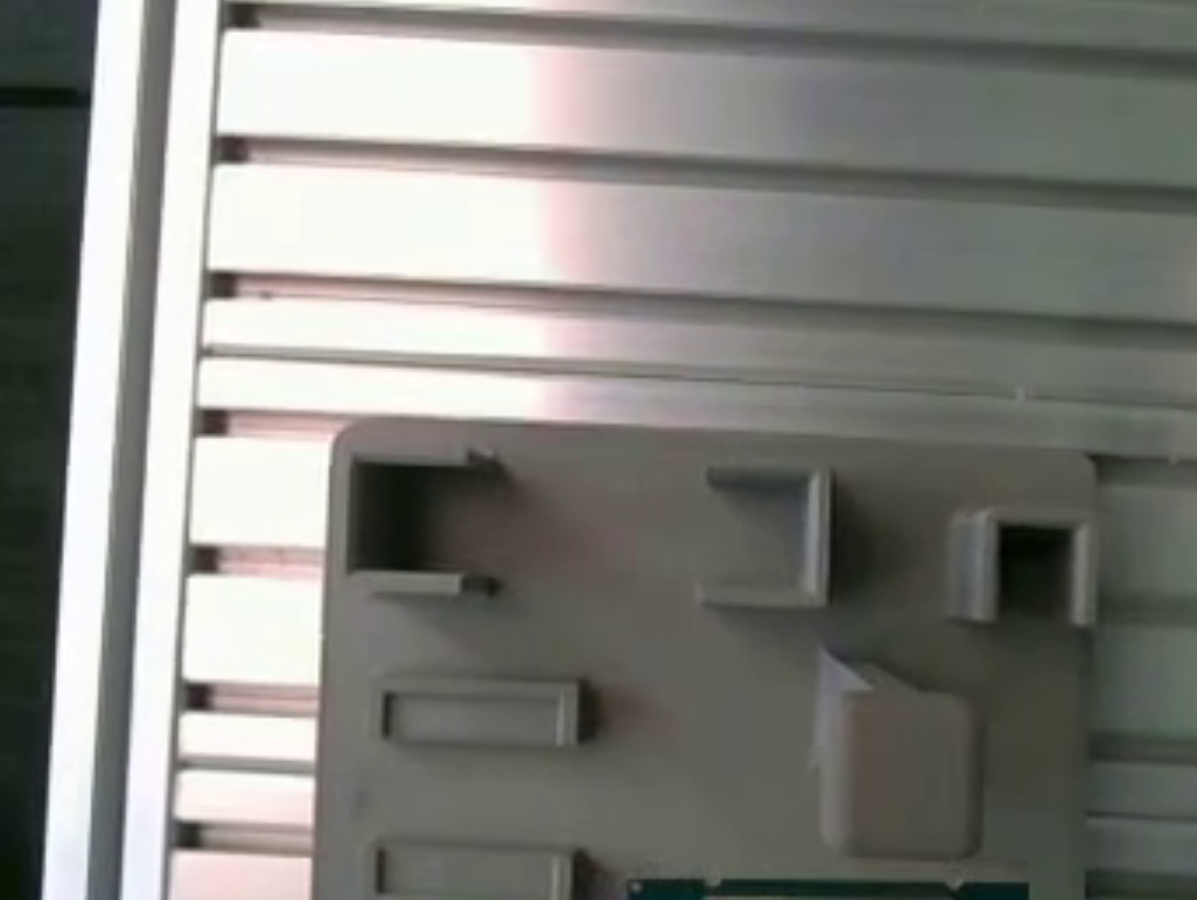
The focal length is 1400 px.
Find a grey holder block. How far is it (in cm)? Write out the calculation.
Position in the image: (894, 747)
Edges: (894, 855), (903, 683)
Size in pixels = √((903 - 894)² + (855 - 683)²) = 172 px
Real size ≈ 3.1 cm
Distance from the camera = focal length × real size / size in pixels = 1400 × 3.1 / 172 = 25.2 cm
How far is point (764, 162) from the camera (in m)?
0.405
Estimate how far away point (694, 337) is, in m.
0.404
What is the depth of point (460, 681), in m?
0.382
